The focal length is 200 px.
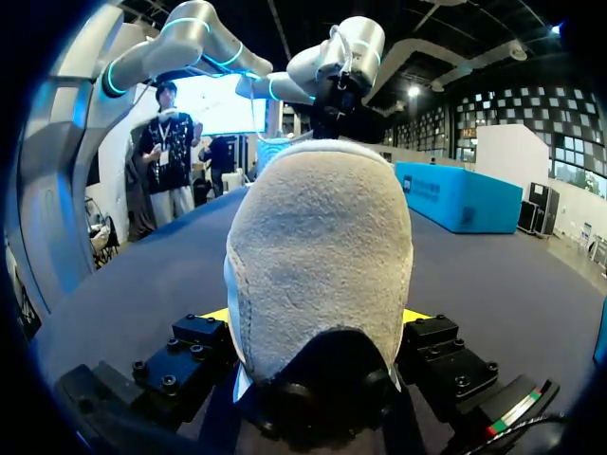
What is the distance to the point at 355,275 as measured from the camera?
6.1 centimetres

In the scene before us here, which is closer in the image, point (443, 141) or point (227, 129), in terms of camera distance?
point (227, 129)

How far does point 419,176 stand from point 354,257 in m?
0.545

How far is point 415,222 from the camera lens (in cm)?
42.4

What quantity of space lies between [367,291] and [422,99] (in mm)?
7301

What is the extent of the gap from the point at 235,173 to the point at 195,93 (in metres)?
2.944

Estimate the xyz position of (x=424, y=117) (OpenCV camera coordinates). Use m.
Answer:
(3.521, -3.792, 5.024)

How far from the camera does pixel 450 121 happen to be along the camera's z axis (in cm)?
449.0

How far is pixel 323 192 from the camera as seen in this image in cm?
6.4

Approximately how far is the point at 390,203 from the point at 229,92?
2.055m

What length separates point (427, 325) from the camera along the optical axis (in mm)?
73

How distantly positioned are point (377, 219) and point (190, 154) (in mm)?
1692

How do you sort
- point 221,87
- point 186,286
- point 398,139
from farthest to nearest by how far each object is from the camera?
1. point 398,139
2. point 221,87
3. point 186,286

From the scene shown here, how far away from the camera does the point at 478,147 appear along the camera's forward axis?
3.999 m

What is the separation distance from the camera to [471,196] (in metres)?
0.333

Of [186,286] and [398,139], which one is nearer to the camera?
[186,286]

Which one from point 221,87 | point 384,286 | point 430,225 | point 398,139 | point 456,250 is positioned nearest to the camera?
point 384,286

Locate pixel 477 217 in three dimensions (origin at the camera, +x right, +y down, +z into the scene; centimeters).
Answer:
(37.0, -3.6, 34.9)

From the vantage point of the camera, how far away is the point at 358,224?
0.208 feet

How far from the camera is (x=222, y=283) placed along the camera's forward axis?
7.41 inches

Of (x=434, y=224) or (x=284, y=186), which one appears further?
(x=434, y=224)

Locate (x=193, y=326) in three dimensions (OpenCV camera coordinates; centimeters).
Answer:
(-5.4, 4.1, 6.9)

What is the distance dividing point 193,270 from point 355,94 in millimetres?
308
